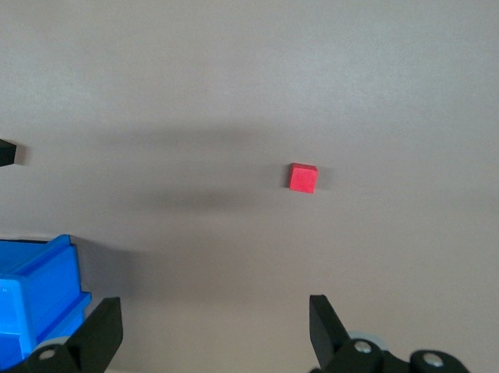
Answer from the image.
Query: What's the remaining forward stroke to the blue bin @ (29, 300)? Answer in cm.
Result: 27.0 centimetres.
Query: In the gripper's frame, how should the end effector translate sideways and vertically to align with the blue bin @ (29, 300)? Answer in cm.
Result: 27.9 centimetres left and 13.3 centimetres down.
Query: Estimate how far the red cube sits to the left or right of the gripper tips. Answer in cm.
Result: 11.0 centimetres right.
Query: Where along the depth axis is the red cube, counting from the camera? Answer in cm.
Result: 46.2 centimetres.
